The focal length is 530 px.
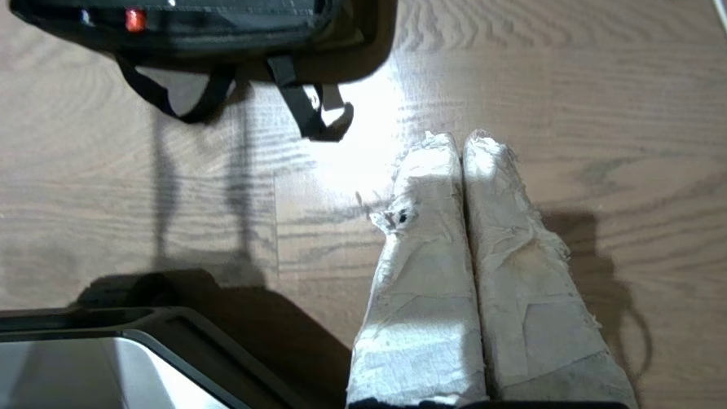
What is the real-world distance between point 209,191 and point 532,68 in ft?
1.341

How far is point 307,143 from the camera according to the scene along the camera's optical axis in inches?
24.76

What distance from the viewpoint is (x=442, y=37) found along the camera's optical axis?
59.8cm

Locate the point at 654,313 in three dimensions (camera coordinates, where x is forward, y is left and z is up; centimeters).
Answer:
(59.4, -34.3, -12.9)

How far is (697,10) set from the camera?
553 millimetres

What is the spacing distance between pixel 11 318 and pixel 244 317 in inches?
10.21

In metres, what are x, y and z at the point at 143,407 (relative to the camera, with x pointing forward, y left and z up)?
(0.397, 0.157, -0.146)

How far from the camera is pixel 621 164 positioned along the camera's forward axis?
0.583 meters

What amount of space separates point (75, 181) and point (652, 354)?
72.6cm

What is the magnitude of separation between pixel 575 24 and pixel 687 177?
0.720 ft

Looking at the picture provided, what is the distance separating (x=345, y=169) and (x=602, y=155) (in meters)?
0.302

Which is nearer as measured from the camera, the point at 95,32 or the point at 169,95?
the point at 95,32

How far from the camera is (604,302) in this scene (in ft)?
1.972

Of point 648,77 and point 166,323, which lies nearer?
point 166,323

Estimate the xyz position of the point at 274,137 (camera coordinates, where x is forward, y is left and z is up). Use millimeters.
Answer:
(632, 105, 80)

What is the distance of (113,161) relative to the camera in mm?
661

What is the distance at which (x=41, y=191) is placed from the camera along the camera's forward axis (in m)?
0.678

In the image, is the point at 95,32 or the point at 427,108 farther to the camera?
the point at 427,108

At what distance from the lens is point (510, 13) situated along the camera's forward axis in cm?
58.5

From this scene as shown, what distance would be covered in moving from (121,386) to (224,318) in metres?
0.266

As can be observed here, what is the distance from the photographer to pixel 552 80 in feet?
1.920
